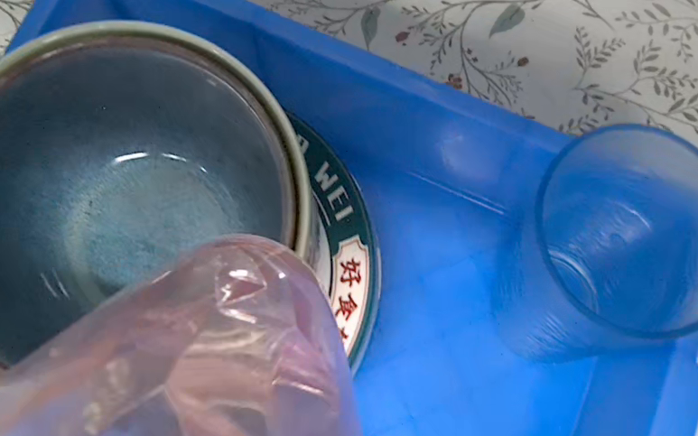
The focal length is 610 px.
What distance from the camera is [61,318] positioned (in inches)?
10.96

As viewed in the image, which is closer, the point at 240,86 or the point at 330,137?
the point at 240,86

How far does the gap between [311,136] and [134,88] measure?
0.103m

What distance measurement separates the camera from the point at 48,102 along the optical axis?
273 millimetres

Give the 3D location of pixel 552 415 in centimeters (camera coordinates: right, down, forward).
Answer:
(11.9, 10.9, 34.4)

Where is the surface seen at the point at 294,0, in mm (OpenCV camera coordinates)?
(-36, -141, 436)

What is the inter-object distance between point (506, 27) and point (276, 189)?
242mm

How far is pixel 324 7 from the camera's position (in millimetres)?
433

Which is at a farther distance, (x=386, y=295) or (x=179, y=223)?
(x=386, y=295)

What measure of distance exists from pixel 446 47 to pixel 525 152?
0.469ft

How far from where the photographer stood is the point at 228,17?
32.4 cm

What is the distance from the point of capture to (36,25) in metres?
0.326

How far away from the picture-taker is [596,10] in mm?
421

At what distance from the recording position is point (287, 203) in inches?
9.89

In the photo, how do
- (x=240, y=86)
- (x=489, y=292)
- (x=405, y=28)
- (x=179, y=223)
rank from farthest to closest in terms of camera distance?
(x=405, y=28), (x=489, y=292), (x=179, y=223), (x=240, y=86)

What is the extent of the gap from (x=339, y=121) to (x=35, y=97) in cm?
15.8

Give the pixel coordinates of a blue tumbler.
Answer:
(637, 228)

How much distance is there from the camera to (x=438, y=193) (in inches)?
15.14
